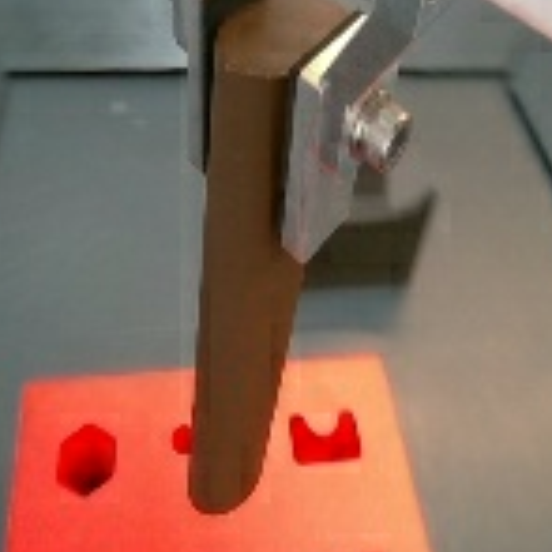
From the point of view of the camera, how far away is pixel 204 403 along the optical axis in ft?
0.62

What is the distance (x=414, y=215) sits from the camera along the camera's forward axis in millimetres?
453

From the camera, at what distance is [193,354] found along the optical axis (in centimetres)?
43.9

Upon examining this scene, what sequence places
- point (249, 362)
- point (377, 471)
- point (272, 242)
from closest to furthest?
point (272, 242)
point (249, 362)
point (377, 471)

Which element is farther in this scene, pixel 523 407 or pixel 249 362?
pixel 523 407

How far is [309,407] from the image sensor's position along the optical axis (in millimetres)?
367

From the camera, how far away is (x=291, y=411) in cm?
36.3

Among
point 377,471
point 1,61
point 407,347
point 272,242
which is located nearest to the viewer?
point 272,242

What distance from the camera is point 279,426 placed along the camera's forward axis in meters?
0.36

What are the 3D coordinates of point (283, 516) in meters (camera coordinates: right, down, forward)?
(0.004, 0.101, 0.328)

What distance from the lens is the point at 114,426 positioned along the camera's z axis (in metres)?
0.34

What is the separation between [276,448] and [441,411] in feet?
0.49

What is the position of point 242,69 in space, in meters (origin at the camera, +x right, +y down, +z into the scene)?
(-0.007, -0.031, 0.119)

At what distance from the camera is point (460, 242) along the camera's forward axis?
53.0 centimetres

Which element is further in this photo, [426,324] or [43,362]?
[426,324]

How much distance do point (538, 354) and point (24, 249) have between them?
0.42 meters

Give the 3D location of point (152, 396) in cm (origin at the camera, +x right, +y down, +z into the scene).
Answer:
(-7.7, 5.6, 35.9)

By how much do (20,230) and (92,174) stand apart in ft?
0.25

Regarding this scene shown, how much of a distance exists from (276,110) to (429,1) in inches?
1.36

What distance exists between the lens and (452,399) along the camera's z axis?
44.3cm

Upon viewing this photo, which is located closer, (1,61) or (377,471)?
(377,471)
